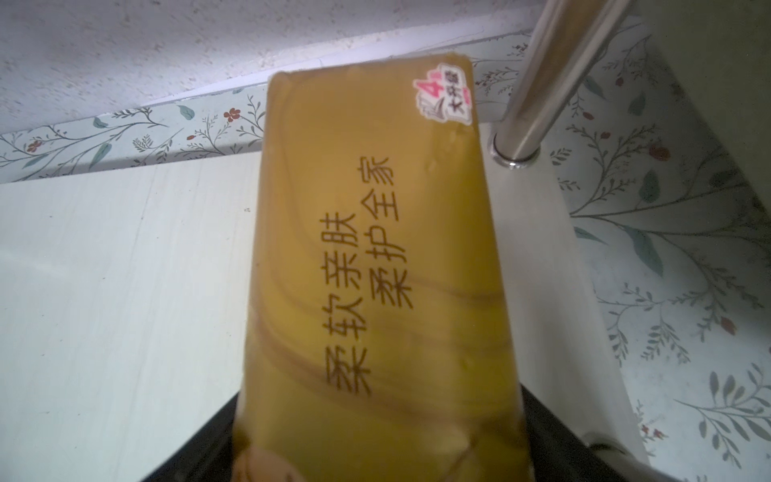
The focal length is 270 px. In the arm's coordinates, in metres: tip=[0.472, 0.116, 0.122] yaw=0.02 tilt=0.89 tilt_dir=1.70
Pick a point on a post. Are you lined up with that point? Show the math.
Post: at (537, 83)
Going straight down, the gripper lands at: (383, 390)
Error right in the picture ≈ 0.072 m
Error up in the picture ≈ 0.120 m
Picture right, in the arm's axes = (cos(yaw), sin(yaw)) = (cos(0.02), sin(0.02)) = (1.000, 0.020)
Picture up, in the arm's axes = (-sin(yaw), cos(yaw)) = (-0.020, 1.000)
Move = error right × picture right + error up × picture up = 0.072 × (1.000, 0.020) + 0.120 × (-0.020, 1.000) = (0.070, 0.121) m
Goal = tip + move = (0.472, 0.116) + (0.070, 0.121) = (0.542, 0.237) m
Distance to move = √(0.070² + 0.121²) = 0.140 m
Lined up (within 0.02 m)? 0.140 ≥ 0.02, so no
